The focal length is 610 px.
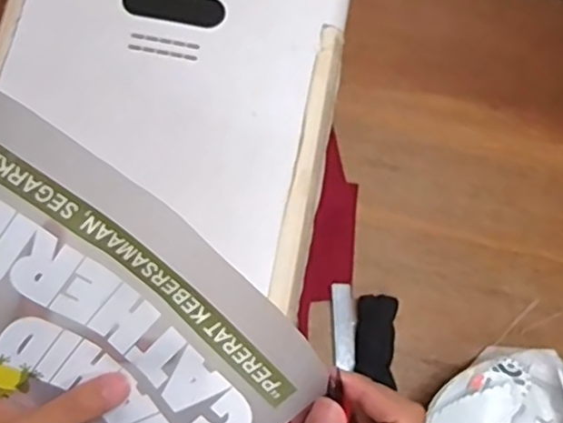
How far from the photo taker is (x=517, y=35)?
3.395ft

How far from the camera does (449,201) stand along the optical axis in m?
0.92

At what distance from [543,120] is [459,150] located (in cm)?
13.9

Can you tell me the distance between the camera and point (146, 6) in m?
0.74

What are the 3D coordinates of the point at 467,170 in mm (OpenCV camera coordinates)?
(260, -55, 934)

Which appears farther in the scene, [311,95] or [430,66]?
[430,66]

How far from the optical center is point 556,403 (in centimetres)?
80.0

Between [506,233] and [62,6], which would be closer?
[62,6]

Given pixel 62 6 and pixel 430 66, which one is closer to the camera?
pixel 62 6

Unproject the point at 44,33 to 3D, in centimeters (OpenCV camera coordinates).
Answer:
(-27.9, -21.0, 70.7)

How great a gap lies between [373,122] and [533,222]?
26.1cm

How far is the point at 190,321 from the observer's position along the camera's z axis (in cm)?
30.2

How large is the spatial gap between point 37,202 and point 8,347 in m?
0.08

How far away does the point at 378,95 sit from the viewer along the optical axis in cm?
93.0

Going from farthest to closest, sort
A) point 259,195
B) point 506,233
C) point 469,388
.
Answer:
1. point 506,233
2. point 469,388
3. point 259,195

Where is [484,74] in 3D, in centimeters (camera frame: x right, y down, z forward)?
(29.7, -20.1, 99.7)

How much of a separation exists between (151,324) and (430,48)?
2.638 feet

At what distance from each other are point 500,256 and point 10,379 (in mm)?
739

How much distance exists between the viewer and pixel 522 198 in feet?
3.05

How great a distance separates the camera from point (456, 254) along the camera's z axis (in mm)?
887

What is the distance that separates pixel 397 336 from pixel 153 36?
0.49 meters

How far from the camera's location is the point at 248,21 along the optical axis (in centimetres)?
74.4

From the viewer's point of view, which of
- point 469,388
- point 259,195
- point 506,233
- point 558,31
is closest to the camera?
point 259,195
